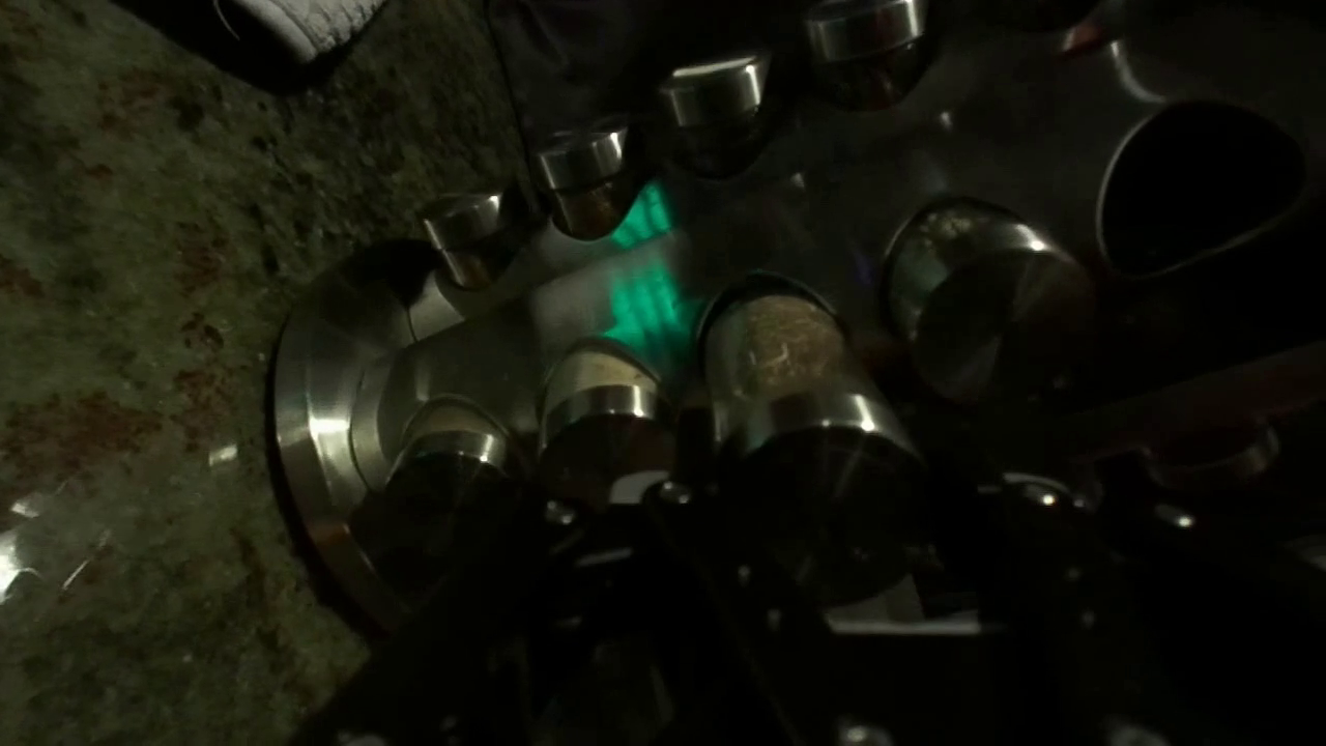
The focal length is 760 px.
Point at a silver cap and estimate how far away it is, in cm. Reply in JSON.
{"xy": [711, 91], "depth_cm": 27.3}
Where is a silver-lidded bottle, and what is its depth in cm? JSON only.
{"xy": [867, 39], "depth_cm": 25.7}
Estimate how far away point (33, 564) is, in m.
0.20
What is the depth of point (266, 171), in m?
0.31
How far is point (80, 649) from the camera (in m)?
0.20
